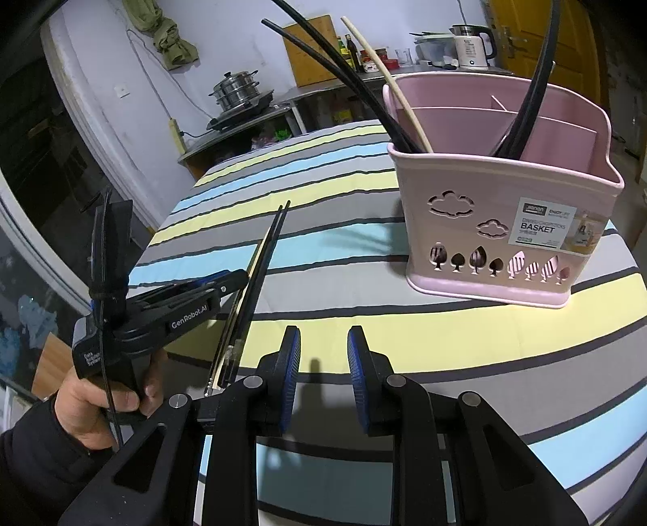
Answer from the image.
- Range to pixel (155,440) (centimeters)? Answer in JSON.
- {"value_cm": 4.9}
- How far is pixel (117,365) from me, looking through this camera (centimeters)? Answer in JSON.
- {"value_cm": 12.0}
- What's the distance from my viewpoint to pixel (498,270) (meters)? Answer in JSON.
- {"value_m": 0.135}
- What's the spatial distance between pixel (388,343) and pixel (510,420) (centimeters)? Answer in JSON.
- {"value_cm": 10.3}
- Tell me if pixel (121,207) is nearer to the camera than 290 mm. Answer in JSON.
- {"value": true}
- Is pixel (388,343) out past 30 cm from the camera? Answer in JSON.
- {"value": false}
